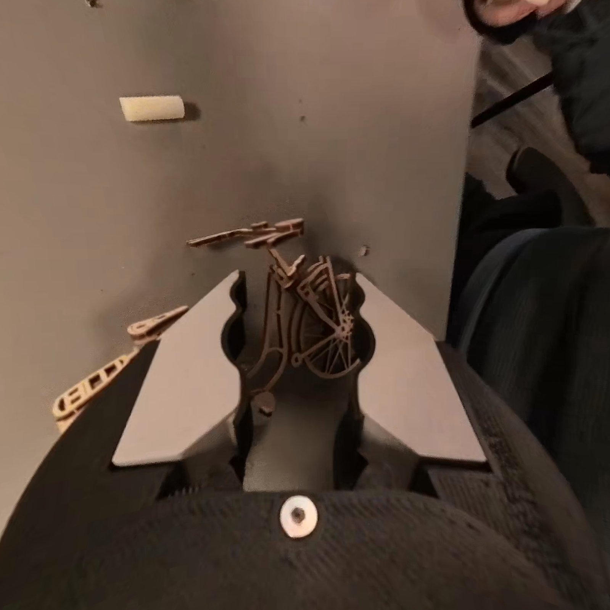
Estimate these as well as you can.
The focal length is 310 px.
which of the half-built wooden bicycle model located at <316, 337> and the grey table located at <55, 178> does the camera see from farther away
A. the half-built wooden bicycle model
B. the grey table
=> A.
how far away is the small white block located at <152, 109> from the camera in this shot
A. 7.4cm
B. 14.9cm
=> B.
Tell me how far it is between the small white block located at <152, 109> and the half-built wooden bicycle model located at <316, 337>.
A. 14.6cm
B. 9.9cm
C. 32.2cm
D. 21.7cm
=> A.
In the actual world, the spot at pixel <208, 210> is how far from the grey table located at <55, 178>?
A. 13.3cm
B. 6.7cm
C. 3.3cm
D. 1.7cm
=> B.
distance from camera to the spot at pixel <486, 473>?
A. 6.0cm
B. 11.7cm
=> A.
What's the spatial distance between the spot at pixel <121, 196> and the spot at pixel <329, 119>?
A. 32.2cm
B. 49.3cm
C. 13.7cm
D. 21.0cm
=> C.
